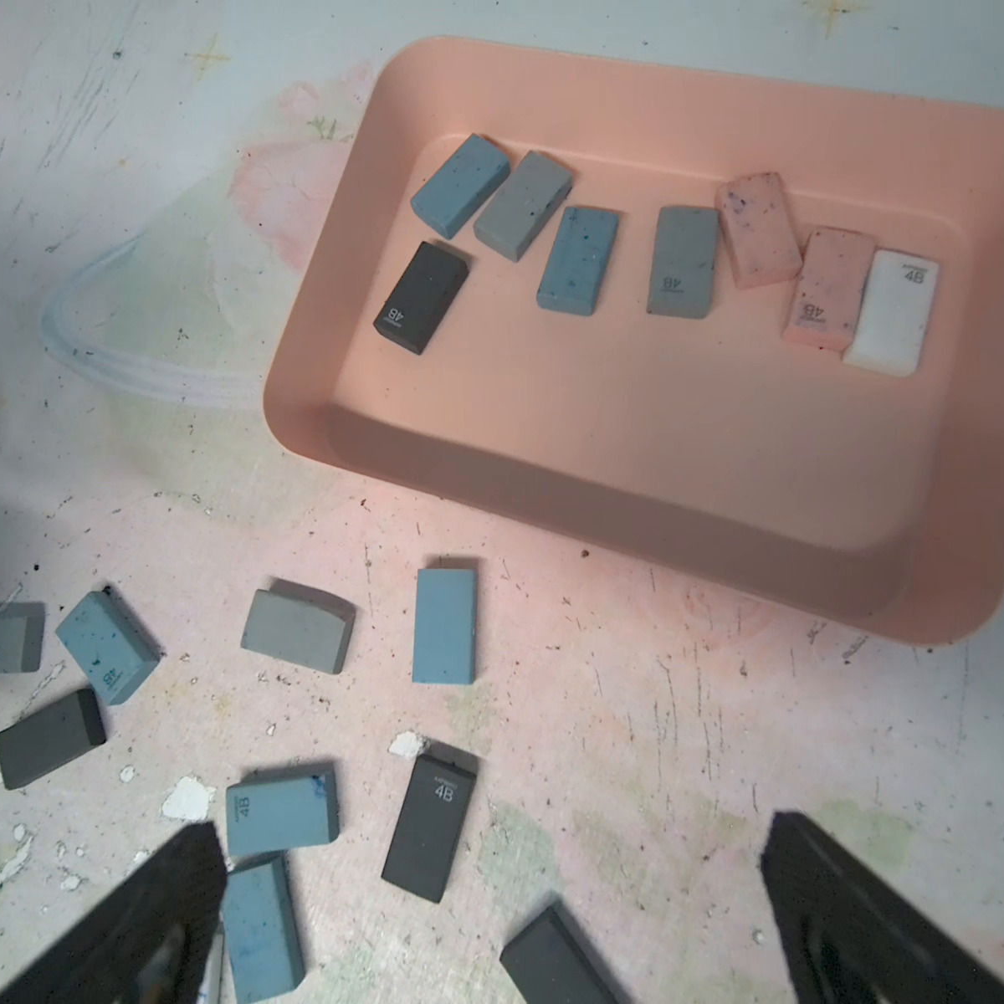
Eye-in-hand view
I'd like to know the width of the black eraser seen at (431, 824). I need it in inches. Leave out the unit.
1.0
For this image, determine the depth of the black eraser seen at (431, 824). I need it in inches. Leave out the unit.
8.7
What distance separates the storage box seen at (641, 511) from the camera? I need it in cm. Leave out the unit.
24.0
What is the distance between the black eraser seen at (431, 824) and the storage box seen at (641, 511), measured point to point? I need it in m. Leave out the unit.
0.145
